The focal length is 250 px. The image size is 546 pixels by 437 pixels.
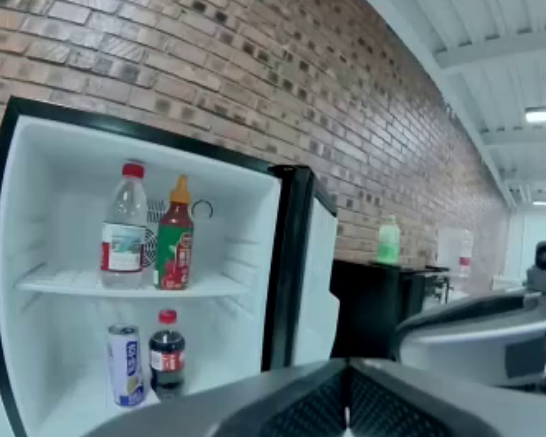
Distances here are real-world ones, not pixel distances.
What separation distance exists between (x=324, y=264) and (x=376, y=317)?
0.312m

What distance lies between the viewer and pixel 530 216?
3311mm

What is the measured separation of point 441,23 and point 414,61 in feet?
1.877

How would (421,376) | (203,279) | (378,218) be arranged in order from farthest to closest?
1. (378,218)
2. (203,279)
3. (421,376)

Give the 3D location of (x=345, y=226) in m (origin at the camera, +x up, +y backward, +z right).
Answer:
(-0.035, -1.073, 0.320)

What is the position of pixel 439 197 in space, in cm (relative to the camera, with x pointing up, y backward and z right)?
(19.1, -164.4, 127.6)

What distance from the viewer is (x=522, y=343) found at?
0.068 m

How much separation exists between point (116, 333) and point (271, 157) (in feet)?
2.247

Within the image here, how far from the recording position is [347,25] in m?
1.032

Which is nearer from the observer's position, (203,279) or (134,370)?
(134,370)

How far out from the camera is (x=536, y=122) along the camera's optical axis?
6.106 ft

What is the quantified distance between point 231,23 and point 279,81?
0.260 m

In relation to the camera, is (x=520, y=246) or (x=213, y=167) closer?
(x=213, y=167)

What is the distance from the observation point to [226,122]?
0.779 m

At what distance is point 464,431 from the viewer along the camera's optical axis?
35 mm

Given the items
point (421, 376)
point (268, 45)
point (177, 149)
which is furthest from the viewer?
point (268, 45)

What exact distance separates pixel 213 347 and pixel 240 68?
0.829m

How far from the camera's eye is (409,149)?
1364mm

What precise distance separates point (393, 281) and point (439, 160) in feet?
4.742

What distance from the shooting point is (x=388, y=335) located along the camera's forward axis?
694 mm

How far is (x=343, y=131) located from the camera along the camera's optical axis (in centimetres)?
104.8

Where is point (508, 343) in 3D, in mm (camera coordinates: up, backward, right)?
(-58, -72, 105)

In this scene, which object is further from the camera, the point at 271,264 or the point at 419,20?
the point at 419,20
